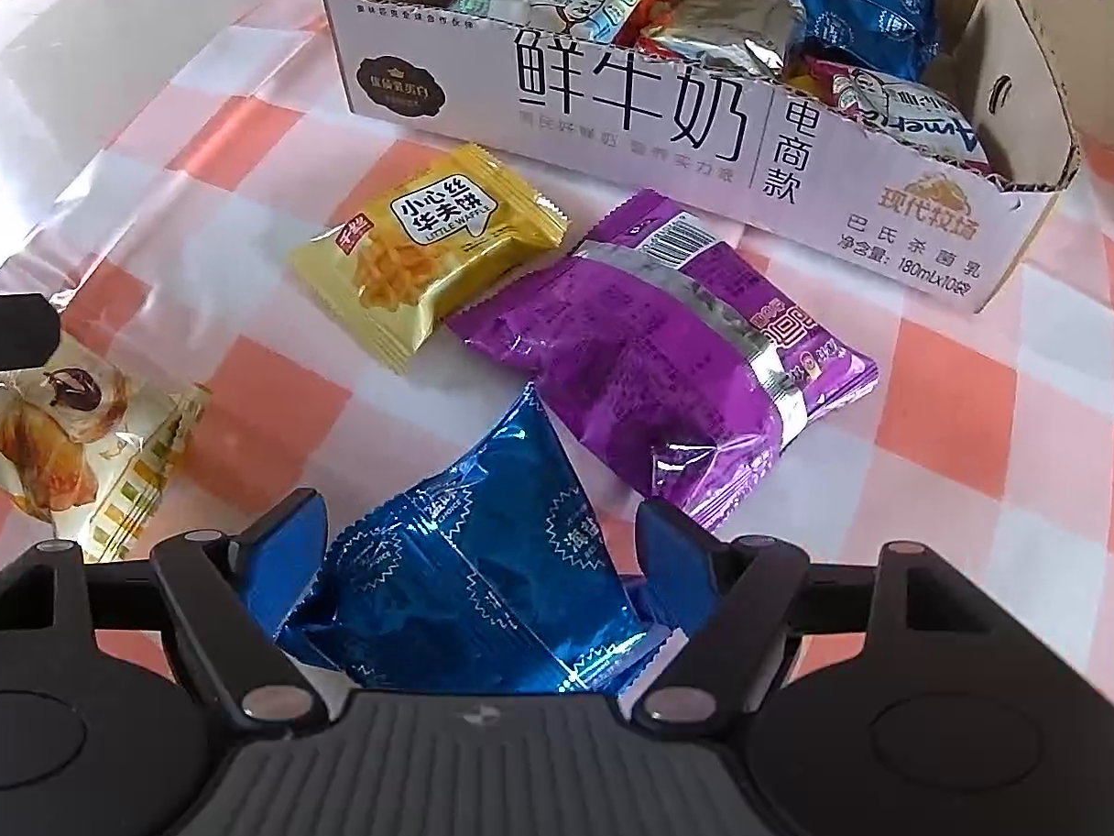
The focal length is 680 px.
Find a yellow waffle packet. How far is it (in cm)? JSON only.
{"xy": [423, 258], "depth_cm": 23.3}
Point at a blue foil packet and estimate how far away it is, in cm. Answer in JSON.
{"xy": [483, 583], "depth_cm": 11.5}
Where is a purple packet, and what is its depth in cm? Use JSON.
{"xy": [671, 352], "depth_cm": 18.3}
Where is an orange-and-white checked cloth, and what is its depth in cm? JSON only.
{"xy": [1031, 416], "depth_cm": 18.9}
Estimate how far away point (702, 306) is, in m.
0.189
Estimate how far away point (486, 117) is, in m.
0.256
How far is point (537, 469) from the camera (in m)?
0.121
